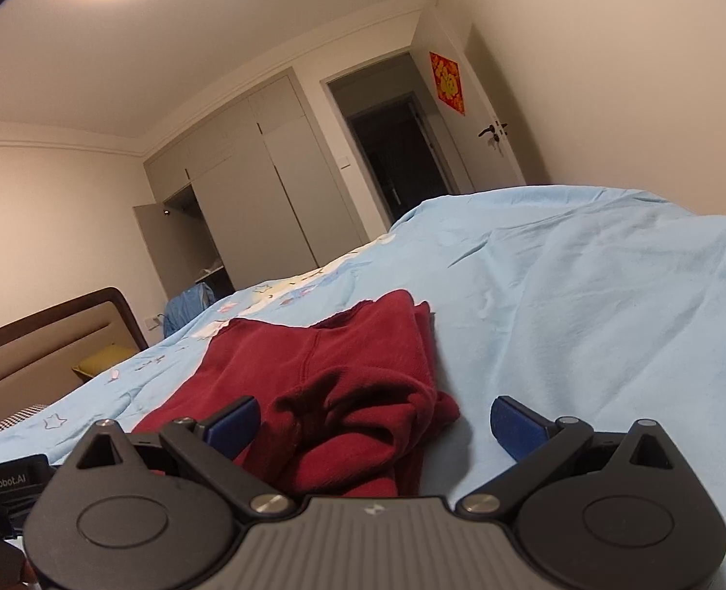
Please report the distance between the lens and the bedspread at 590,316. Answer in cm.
17.3 cm
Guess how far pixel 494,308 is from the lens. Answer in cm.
25.1 cm
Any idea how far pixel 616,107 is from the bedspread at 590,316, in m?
1.702 m
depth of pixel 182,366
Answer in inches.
25.4 in
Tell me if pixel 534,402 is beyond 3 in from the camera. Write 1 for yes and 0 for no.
1
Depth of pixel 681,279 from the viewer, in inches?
5.5 in
